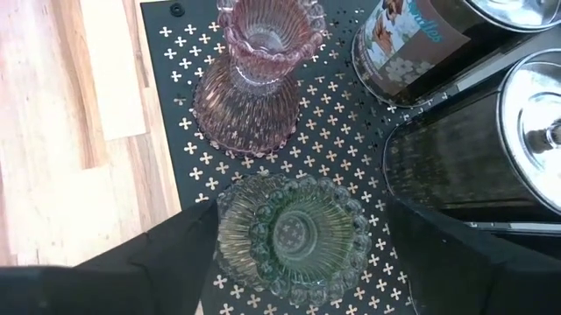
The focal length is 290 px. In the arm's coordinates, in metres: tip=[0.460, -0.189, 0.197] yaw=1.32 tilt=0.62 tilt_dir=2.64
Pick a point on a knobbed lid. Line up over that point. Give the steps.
Knobbed lid: pixel (529, 122)
Going straight down, the gripper lands at: (305, 207)
Error right in the picture ≈ 0.095 m
Error up in the picture ≈ 0.037 m
Picture right, in the arm's axes = (cos(yaw), sin(yaw)) = (cos(1.32), sin(1.32)) = (0.248, 0.969)
Picture up, in the arm's axes = (-sin(yaw), cos(yaw)) = (-0.969, 0.248)
Move = error right * picture right + error up * picture up = 0.095 * (0.248, 0.969) + 0.037 * (-0.969, 0.248) = (-0.012, 0.101) m
New position = tip + move = (0.460, -0.189) + (-0.012, 0.101) = (0.448, -0.088) m
Length of the move = sqrt((-0.012)^2 + 0.101^2) = 0.102 m
Lined up to begin with (within 0.02 m)? 0.102 >= 0.02, so no
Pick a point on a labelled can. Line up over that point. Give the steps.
Labelled can: pixel (423, 40)
Going straight down, the gripper lands at: (305, 207)
Error right in the picture ≈ 0.067 m
Error up in the picture ≈ 0.088 m
Picture right, in the arm's axes = (cos(yaw), sin(yaw)) = (cos(1.32), sin(1.32)) = (0.248, 0.969)
Picture up, in the arm's axes = (-sin(yaw), cos(yaw)) = (-0.969, 0.248)
Move = error right * picture right + error up * picture up = 0.067 * (0.248, 0.969) + 0.088 * (-0.969, 0.248) = (-0.069, 0.087) m
New position = tip + move = (0.460, -0.189) + (-0.069, 0.087) = (0.391, -0.102) m
Length of the move = sqrt((-0.069)^2 + 0.087^2) = 0.111 m
Lined up to begin with (within 0.02 m)? 0.111 >= 0.02, so no
